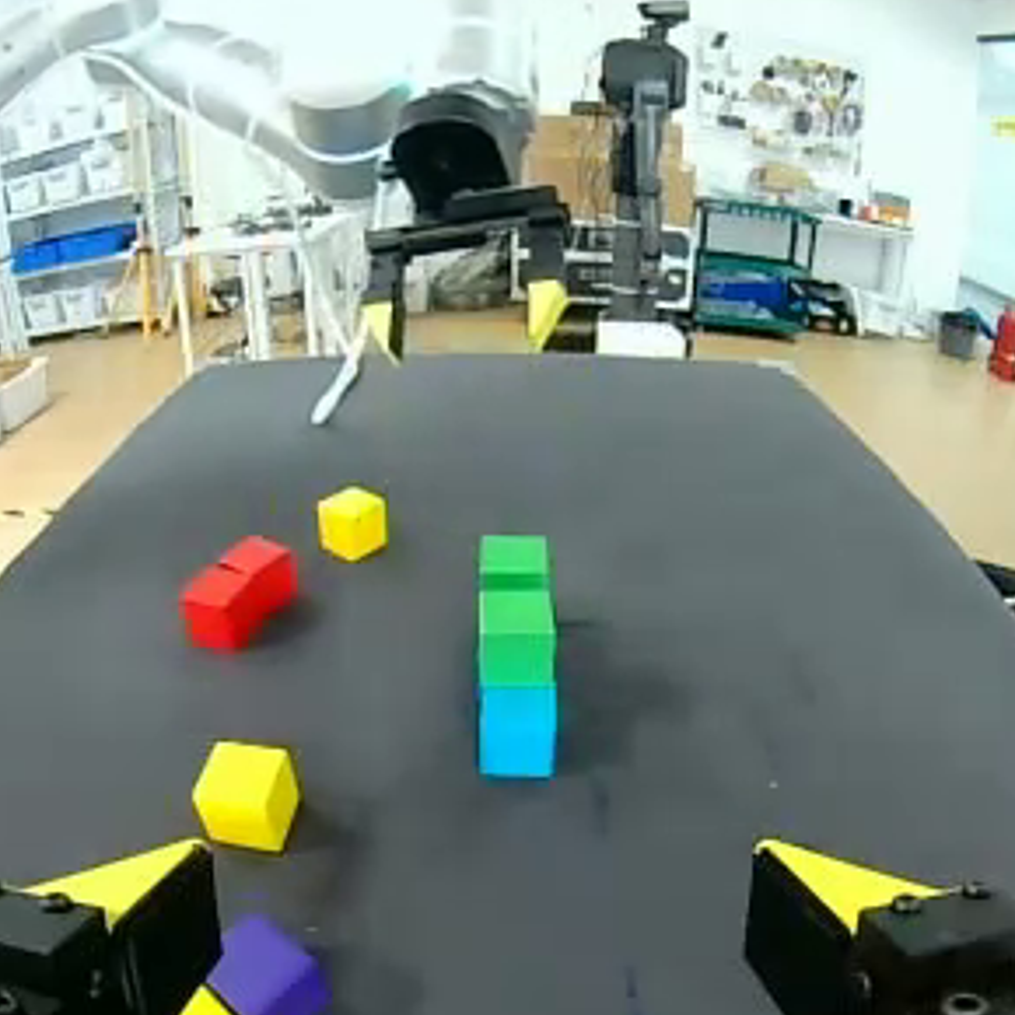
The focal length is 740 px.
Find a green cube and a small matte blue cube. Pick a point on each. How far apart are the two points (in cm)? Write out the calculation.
Green cube: pixel (512, 617), depth ≈ 30.0 cm
Small matte blue cube: pixel (512, 715), depth ≈ 29.5 cm
Difference across the image ≈ 3.9 cm
Depth difference = 30.0 − 29.5 = 0.5 cm
Distance = √(difference across the image² + depth difference²) = √(3.9² + 0.5²) = 3.9 cm
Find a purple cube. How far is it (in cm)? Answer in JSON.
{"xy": [271, 985], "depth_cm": 19.2}
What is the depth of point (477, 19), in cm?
43.2
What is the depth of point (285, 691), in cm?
34.7
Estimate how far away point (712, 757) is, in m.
0.315
